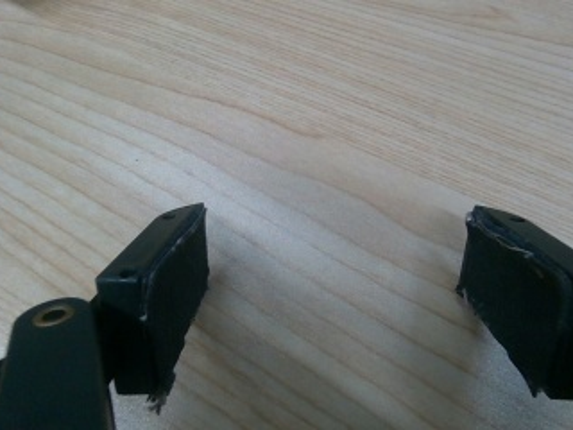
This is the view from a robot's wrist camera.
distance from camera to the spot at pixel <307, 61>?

About 14.7cm.

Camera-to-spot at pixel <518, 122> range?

About 13.0cm.

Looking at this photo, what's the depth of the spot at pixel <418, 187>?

About 12.0cm.

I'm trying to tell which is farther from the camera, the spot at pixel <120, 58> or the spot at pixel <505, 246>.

The spot at pixel <120, 58>.

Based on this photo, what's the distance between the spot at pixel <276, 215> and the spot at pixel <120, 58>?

About 9.3cm.

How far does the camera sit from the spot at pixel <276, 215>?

About 11.6cm.

